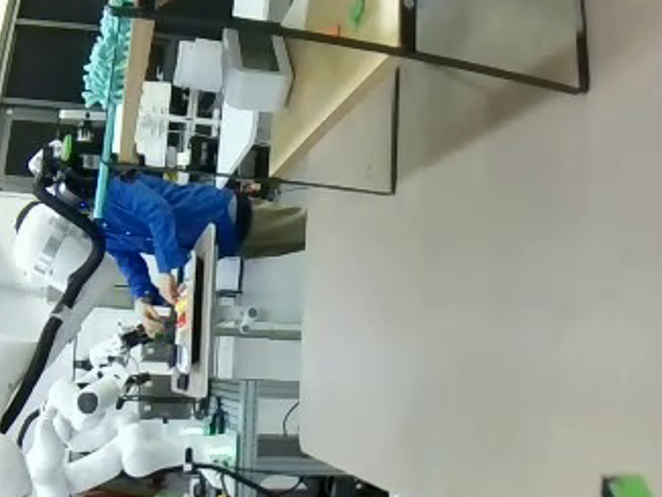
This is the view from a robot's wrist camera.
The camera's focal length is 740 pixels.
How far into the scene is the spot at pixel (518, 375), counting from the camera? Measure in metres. Relative to the camera, the spot at pixel (518, 375) sits at a depth of 0.6 m.
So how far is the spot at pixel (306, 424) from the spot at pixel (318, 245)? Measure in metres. The spot at pixel (306, 424) and the spot at pixel (318, 245) are 0.3 m apart.
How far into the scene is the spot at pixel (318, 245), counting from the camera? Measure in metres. The estimated depth of the spot at pixel (318, 245) from the camera is 1.2 m.
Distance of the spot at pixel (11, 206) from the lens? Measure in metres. The distance from the camera to the spot at pixel (11, 206) is 5.1 m.
